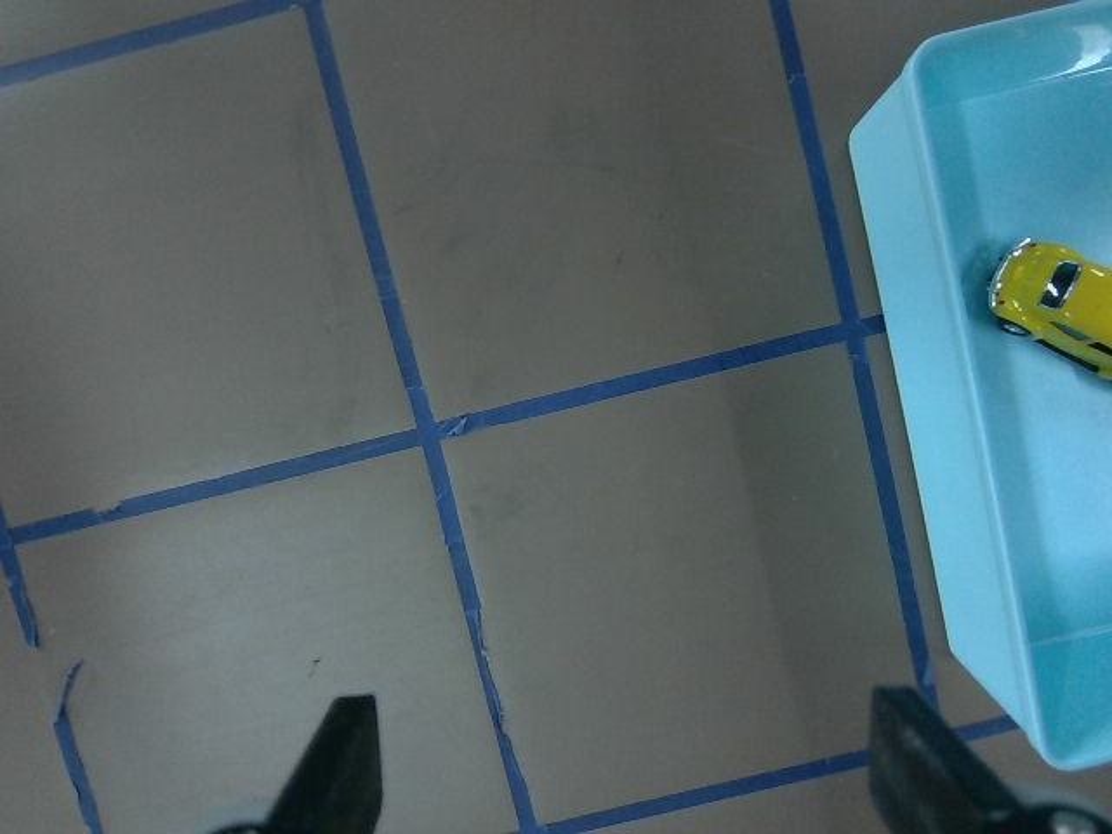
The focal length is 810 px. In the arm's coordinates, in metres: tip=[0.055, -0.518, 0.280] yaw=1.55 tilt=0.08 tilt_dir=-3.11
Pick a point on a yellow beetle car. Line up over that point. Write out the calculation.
Yellow beetle car: at (1048, 294)
Where the gripper would land: (585, 504)
Error right in the picture ≈ 0.231 m
Error up in the picture ≈ 0.107 m
Picture right, in the arm's axes = (cos(yaw), sin(yaw)) = (cos(1.55), sin(1.55)) = (0.021, 1.000)
Picture up, in the arm's axes = (-sin(yaw), cos(yaw)) = (-1.000, 0.021)
Move = error right * picture right + error up * picture up = 0.231 * (0.021, 1.000) + 0.107 * (-1.000, 0.021) = (-0.102, 0.233) m
Goal = tip + move = (0.055, -0.518) + (-0.102, 0.233) = (-0.047, -0.285) m
Distance to move = sqrt((-0.102)^2 + 0.233^2) = 0.254 m
Lined up already (within 0.02 m)? 0.254 >= 0.02, so no
